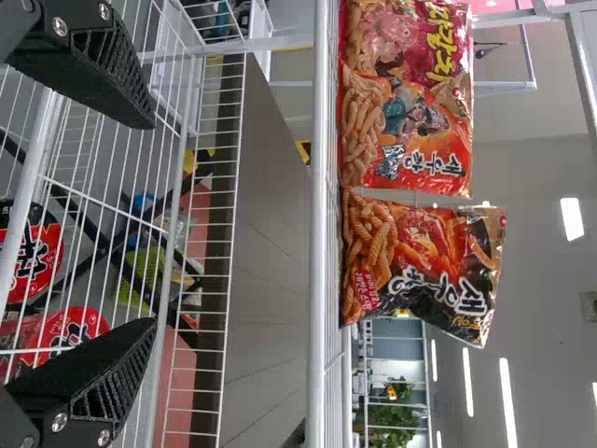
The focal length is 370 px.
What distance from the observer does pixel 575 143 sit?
4.979 feet

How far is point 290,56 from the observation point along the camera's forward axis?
1.922m

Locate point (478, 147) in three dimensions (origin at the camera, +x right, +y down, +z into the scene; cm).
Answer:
(76.6, -32.2, 158.9)

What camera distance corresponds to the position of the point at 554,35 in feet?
5.448

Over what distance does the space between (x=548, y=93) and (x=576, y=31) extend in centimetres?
124.4

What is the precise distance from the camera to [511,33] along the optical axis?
1.700 m

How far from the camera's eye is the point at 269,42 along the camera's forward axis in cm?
72.1

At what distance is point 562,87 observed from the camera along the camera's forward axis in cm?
156.2

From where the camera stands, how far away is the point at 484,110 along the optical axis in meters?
1.598

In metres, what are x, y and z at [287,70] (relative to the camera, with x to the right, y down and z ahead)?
(-0.076, -0.784, 1.895)

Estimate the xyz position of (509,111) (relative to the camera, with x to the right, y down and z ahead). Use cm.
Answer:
(89.3, -47.7, 157.3)

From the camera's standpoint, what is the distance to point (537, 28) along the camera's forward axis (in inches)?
66.48

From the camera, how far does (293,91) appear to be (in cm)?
184.5
